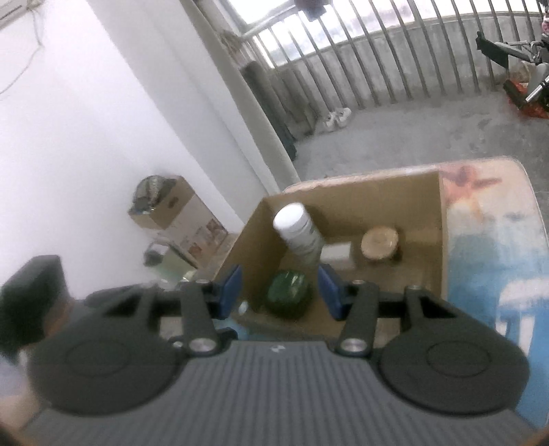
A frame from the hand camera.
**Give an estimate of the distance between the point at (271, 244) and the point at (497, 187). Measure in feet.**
The distance is about 1.5 ft.

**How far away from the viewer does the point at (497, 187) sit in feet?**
1.1 ft.

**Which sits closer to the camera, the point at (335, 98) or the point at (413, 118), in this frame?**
The point at (413, 118) is closest.

